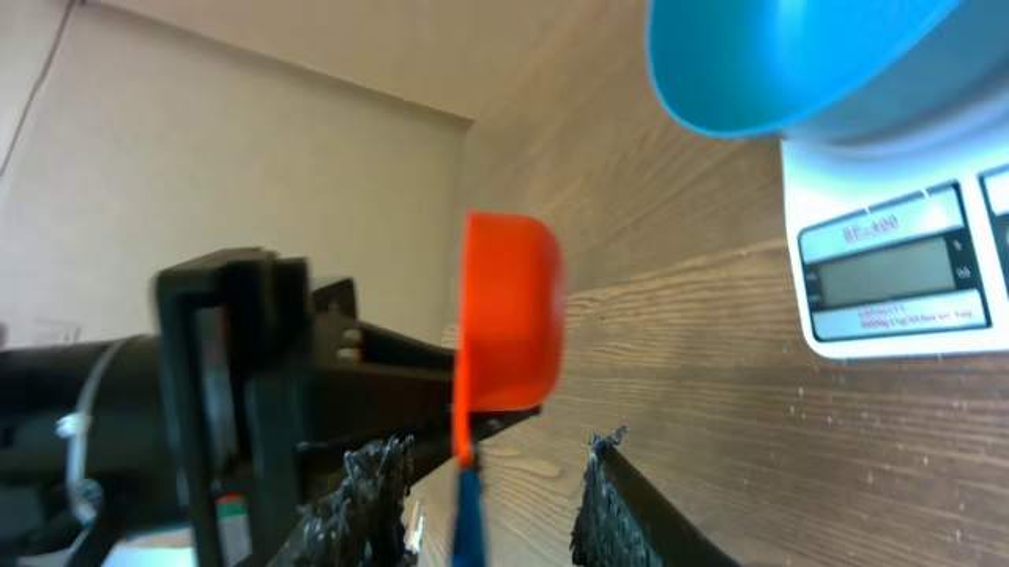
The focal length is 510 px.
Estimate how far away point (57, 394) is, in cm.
12.3
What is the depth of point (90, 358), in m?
0.13
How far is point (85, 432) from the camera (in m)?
0.12
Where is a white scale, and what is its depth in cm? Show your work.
Position in the image: (894, 199)
Edge pixels: (896, 134), (908, 354)
Size in pixels = sqrt((908 - 896)^2 + (354 - 134)^2) = 220 px
True size ≈ 8.9 cm
Depth = focal length * true size / size in pixels = 510 * 8.9 / 220 = 20.6 cm
